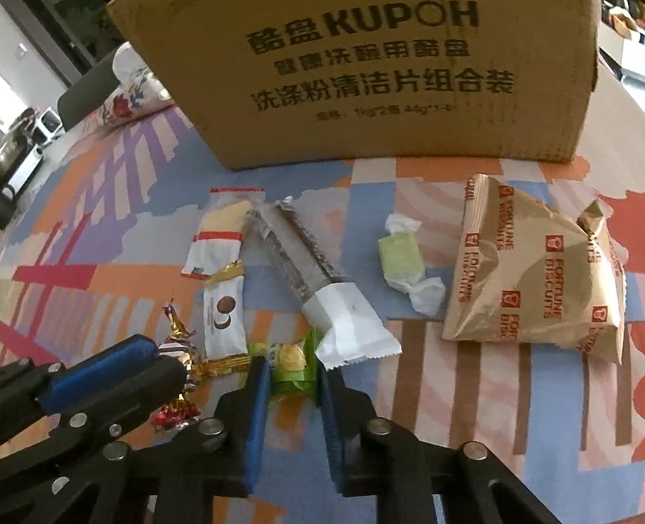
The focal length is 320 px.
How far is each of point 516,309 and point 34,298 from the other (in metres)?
0.41

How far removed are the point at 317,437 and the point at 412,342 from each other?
5.3cm

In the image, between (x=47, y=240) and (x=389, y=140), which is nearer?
(x=389, y=140)

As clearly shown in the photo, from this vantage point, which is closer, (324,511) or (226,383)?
(324,511)

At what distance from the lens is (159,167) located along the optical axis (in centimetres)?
26.7

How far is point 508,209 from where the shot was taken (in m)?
0.10

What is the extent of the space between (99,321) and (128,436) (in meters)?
0.09

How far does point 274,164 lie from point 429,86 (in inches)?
4.43

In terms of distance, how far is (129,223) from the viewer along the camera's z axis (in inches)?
9.18

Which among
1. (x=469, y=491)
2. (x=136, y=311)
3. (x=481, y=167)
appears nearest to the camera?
(x=469, y=491)

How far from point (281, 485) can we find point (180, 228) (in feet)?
0.56

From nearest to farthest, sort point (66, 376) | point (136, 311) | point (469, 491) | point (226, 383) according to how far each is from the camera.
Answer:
point (469, 491), point (66, 376), point (226, 383), point (136, 311)

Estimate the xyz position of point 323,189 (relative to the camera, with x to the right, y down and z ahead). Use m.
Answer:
(0.001, -0.041, 0.181)

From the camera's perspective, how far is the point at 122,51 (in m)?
0.34

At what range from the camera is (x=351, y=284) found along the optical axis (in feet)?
0.43

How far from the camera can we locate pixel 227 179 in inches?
8.51

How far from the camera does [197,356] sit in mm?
140

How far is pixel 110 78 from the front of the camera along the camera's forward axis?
0.66 m

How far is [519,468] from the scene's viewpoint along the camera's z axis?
82 mm

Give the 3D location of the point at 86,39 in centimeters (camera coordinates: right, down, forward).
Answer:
(-180.5, -184.4, 156.8)

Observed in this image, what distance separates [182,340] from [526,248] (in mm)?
145

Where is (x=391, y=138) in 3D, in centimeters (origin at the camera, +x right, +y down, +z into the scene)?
(3.8, -6.7, 16.5)

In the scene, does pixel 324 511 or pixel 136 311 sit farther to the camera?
pixel 136 311
